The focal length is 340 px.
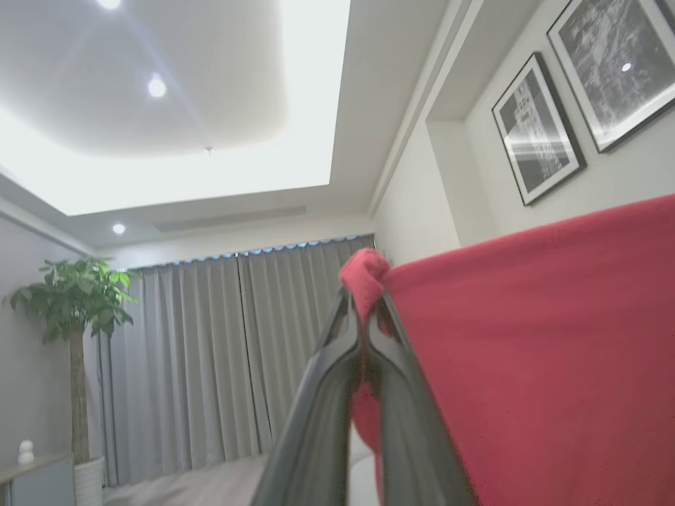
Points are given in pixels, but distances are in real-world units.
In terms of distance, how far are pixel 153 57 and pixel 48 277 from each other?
75.99 inches

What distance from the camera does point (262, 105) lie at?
235.4cm

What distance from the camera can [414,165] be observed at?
8.291 ft

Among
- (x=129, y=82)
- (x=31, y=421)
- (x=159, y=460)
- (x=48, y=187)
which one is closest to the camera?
(x=129, y=82)

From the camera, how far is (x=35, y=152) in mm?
2426

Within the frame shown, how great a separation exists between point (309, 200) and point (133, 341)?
2.239m

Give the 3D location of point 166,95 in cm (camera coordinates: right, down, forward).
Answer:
(-104.2, -96.0, 218.4)

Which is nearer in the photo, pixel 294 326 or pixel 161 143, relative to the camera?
pixel 161 143

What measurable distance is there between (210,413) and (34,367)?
146.2cm

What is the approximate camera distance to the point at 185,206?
129.86 inches

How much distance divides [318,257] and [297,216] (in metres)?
0.515

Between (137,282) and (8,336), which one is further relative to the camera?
(137,282)

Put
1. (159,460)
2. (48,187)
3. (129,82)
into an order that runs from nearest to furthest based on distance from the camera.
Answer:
(129,82) < (48,187) < (159,460)

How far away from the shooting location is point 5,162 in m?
2.370

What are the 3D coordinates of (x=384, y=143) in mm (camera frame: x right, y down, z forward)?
(383, -888, 2808)

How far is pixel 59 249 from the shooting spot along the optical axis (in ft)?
10.284

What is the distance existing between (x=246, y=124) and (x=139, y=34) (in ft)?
2.718

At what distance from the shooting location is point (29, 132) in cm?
225.5

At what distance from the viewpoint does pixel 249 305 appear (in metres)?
3.706

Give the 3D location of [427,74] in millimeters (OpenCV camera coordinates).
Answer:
(535, -1063, 2042)

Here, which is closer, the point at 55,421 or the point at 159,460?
the point at 55,421

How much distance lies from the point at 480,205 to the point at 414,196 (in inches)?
24.82

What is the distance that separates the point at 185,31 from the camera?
5.927 feet
